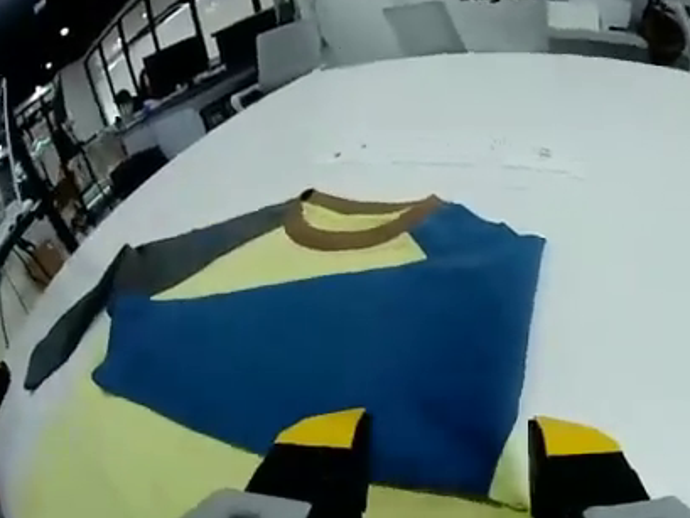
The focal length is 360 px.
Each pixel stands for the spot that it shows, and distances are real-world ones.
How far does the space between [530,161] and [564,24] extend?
5.436ft

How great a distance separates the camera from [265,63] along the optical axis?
1.98 m

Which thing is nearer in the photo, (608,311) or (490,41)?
(608,311)

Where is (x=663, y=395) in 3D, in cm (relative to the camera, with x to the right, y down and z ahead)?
(14.2, 6.7, 10.6)

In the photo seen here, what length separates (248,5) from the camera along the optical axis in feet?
9.47

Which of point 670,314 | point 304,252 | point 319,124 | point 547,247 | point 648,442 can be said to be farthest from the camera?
point 319,124

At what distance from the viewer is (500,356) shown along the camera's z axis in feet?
0.50

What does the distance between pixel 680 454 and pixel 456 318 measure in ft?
0.45

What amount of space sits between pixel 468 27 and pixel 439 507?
2577mm

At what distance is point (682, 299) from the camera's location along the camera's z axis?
0.13 m

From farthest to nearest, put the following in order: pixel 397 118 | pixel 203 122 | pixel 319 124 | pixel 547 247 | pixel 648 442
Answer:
1. pixel 203 122
2. pixel 319 124
3. pixel 397 118
4. pixel 547 247
5. pixel 648 442

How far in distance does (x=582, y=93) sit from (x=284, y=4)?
234.7 centimetres

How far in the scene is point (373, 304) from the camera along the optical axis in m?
0.21

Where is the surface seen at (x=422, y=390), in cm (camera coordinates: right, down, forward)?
(3.4, 6.2, 15.6)

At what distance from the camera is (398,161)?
351mm

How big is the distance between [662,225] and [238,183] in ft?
1.49

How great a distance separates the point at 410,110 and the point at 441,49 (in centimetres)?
153.3

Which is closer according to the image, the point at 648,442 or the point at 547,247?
the point at 648,442

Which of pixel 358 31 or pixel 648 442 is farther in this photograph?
pixel 358 31

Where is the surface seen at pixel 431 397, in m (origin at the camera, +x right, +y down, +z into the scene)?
(0.037, 0.064, 0.152)

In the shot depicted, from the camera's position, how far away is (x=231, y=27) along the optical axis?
2922mm

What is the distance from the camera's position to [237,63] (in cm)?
249.4

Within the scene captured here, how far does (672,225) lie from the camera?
174 mm
